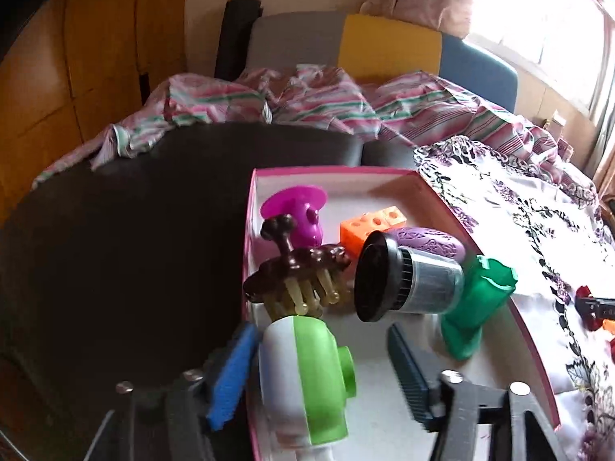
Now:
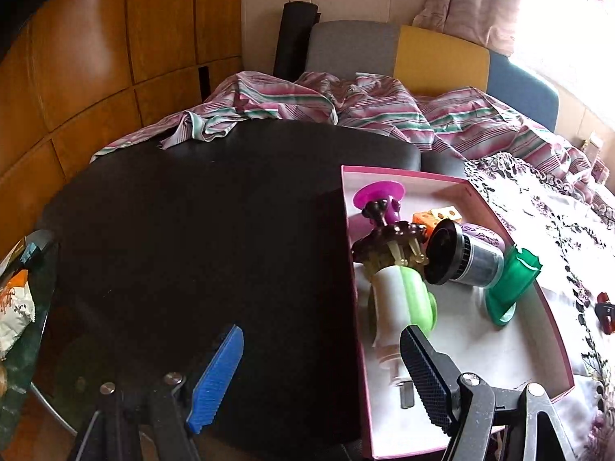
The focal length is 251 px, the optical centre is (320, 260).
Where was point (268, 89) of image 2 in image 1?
[200, 91]
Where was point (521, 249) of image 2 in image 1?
[487, 261]
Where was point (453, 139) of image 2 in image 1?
[401, 126]
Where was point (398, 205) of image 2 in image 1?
[315, 216]
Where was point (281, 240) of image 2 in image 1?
[184, 272]
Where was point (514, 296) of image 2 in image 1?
[480, 320]
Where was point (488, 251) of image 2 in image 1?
[440, 268]
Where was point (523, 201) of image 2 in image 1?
[485, 187]
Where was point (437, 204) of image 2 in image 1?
[377, 204]
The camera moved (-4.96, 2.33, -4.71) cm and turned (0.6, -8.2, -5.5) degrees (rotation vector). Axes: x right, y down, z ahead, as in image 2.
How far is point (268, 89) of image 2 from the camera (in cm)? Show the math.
Same point in image 1: (200, 91)
Lens distortion: too large to triangulate
Depth ≈ 58.1 cm
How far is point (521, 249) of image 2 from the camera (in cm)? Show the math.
Same point in image 1: (487, 261)
Lens distortion: too large to triangulate
Depth ≈ 16.7 cm
